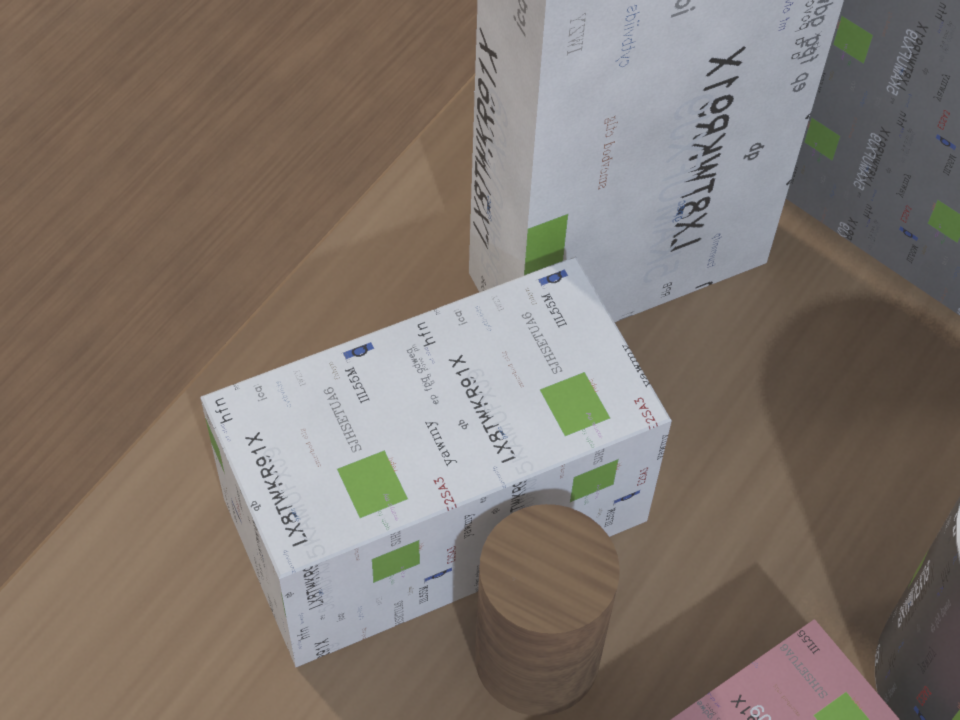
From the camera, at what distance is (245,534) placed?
1.826 feet

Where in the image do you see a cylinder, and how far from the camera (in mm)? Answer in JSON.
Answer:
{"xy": [544, 608], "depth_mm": 498}

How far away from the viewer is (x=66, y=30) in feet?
5.05

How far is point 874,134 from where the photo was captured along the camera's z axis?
23.53 inches

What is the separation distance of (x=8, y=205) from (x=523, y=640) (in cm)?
104.2

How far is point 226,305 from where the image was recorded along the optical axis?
1.40 metres

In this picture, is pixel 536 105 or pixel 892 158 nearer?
pixel 536 105

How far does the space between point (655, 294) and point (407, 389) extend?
129 millimetres

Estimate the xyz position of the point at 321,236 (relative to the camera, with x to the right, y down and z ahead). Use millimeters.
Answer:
(-129, -100, 1435)

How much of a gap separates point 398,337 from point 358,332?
0.282ft

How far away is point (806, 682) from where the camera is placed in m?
0.52

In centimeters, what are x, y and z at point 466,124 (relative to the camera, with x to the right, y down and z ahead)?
(-0.5, -9.0, 67.2)

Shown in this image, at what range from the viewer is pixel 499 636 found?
1.678 feet

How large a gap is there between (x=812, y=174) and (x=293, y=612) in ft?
0.83

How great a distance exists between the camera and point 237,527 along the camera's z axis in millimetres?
578

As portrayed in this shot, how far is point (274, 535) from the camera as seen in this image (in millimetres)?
505

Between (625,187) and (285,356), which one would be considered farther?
(285,356)

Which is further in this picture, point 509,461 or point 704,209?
point 704,209
